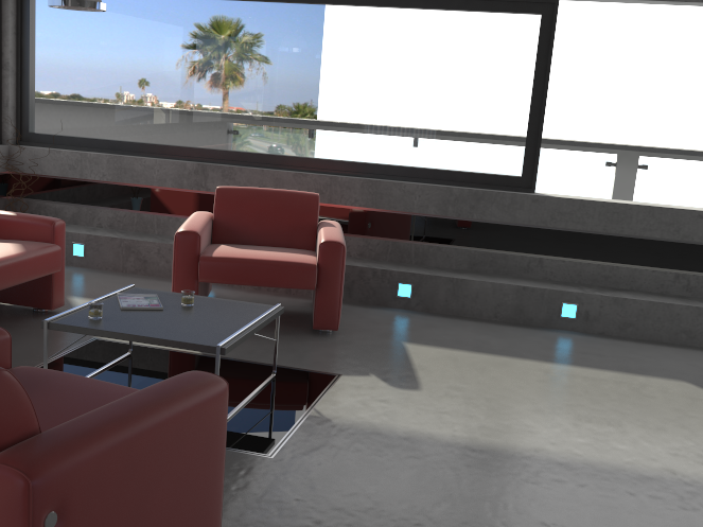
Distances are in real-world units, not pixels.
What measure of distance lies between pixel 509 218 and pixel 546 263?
0.46 metres

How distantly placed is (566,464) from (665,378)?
6.42ft

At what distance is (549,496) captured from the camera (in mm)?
4117

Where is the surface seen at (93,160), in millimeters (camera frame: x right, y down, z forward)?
(-2307, -922, 8341)

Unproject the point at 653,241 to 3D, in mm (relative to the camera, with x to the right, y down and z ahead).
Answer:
(2324, -167, 7428)

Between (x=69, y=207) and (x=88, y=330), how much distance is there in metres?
4.15

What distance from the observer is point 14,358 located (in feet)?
17.6

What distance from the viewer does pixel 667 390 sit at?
19.3ft

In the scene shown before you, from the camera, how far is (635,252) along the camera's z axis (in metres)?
7.47

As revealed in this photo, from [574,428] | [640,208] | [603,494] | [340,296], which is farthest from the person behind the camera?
[640,208]

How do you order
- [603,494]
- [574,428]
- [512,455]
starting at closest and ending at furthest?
[603,494] < [512,455] < [574,428]

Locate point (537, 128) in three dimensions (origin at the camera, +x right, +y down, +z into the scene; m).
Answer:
(1.46, -1.06, 7.62)

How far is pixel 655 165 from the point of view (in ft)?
31.8

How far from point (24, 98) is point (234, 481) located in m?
5.76

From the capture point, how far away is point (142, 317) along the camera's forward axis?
4893mm

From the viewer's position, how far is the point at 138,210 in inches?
328

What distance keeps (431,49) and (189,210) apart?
2464 mm

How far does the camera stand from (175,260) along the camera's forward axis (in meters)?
6.37

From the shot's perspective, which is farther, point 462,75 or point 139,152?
point 139,152

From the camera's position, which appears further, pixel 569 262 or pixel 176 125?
pixel 176 125

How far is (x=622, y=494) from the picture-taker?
13.8 ft

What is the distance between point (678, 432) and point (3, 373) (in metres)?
3.85
